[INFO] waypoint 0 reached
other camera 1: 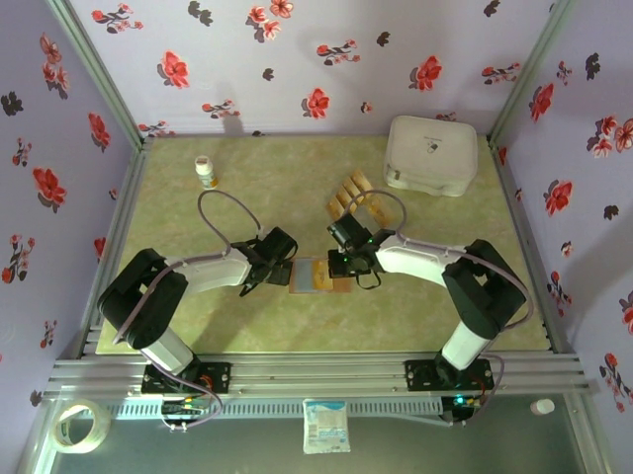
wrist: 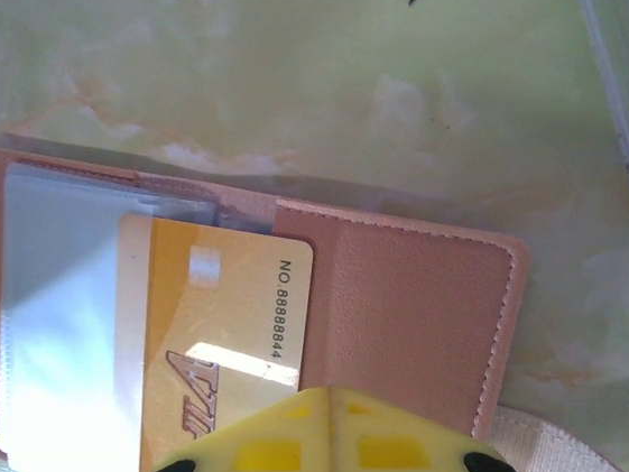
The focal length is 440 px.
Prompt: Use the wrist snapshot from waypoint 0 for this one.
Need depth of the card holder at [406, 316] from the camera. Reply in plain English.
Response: Measured from the camera, the card holder at [406, 316] is 107 mm away.

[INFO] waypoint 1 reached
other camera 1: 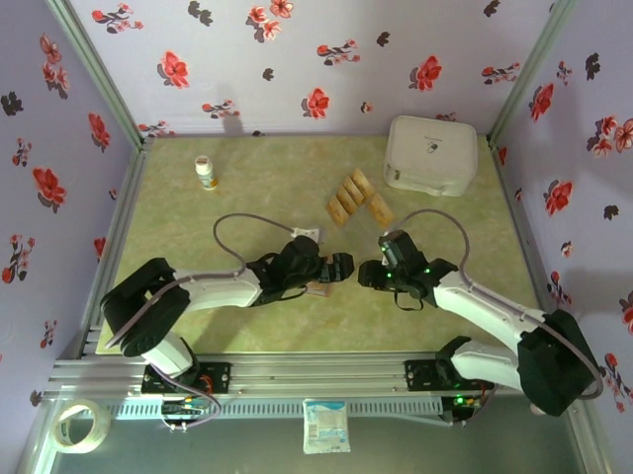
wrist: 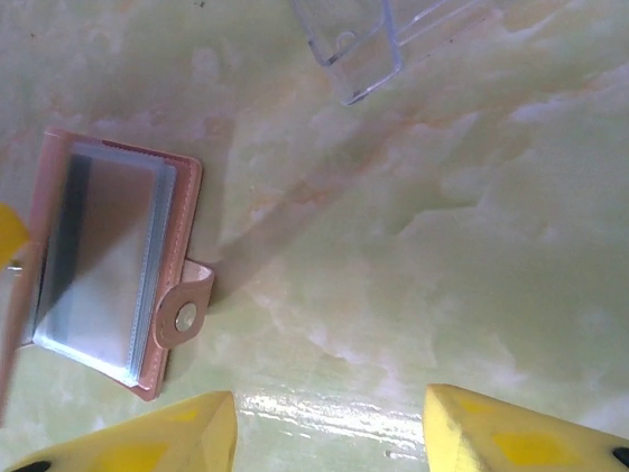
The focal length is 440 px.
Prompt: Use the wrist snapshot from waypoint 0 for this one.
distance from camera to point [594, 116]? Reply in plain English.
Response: The estimated depth of point [594, 116] from the camera is 92 mm.

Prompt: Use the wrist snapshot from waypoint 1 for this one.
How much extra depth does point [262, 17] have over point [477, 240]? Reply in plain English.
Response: The camera's distance to point [262, 17] is greater than its distance to point [477, 240] by 31 mm.

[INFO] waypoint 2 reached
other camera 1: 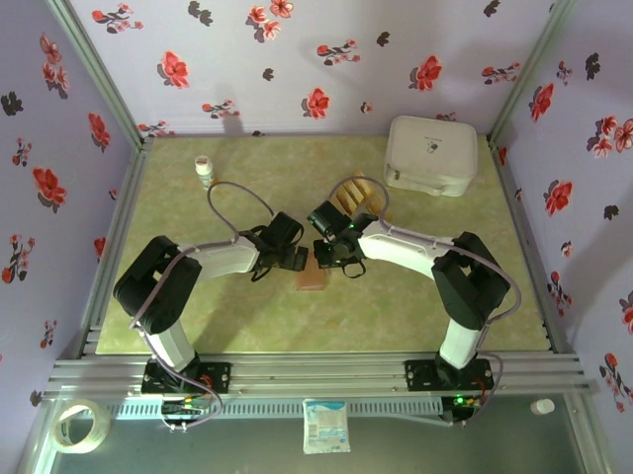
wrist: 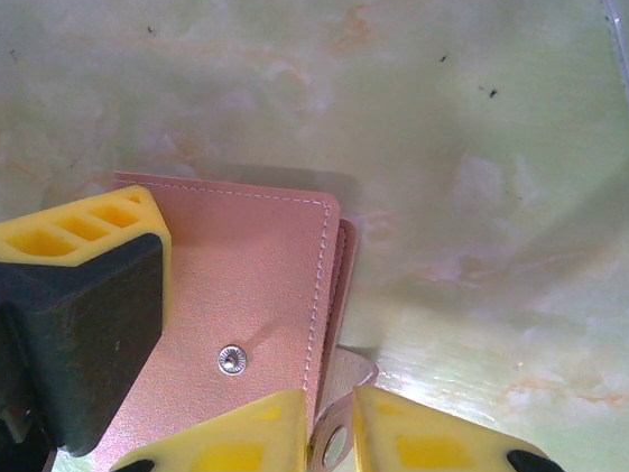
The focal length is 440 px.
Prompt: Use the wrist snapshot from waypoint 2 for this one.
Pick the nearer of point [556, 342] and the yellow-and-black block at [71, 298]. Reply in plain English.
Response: Of point [556, 342] and the yellow-and-black block at [71, 298], the shallower in depth is the yellow-and-black block at [71, 298].

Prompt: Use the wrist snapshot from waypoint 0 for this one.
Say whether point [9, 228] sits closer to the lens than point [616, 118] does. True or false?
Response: false

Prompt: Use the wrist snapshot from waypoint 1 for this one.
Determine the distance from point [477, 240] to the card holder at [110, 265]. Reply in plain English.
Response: The estimated distance from the card holder at [110, 265] to point [477, 240] is 157 mm.

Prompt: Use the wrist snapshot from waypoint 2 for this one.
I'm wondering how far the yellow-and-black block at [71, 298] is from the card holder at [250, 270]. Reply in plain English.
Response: The straight-line distance between the card holder at [250, 270] and the yellow-and-black block at [71, 298] is 59 mm.

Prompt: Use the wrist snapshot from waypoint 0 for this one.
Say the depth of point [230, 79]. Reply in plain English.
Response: Looking through the camera, point [230, 79] is about 115 mm away.

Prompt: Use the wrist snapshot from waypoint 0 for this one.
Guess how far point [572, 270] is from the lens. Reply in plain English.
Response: The camera is separated from point [572, 270] by 97 mm.

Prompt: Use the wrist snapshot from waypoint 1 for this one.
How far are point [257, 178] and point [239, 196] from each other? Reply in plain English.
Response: The Euclidean distance from point [257, 178] to point [239, 196] measures 10 mm.

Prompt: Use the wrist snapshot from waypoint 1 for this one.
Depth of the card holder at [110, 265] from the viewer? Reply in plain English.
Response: From the lens, the card holder at [110, 265] is about 198 mm away.

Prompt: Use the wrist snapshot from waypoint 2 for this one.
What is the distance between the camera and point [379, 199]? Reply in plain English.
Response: Point [379, 199] has a depth from the camera of 131 mm.

